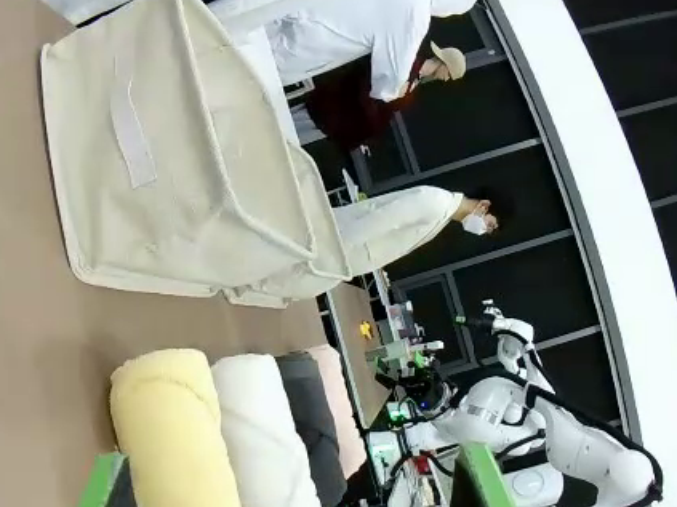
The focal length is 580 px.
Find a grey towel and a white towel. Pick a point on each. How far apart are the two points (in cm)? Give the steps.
Grey towel: at (298, 368), depth ~ 72.4 cm
White towel: at (280, 504), depth ~ 52.9 cm
Offset in the image plane ~ 11.1 cm
Depth offset = 72.4 - 52.9 = 19.5 cm
Distance = sqrt(offset in the image plane**2 + depth offset**2) = sqrt(11.1**2 + 19.5**2) = 22.4 cm
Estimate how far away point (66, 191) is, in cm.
42.1
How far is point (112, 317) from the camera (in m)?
0.45
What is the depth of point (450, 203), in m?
2.27
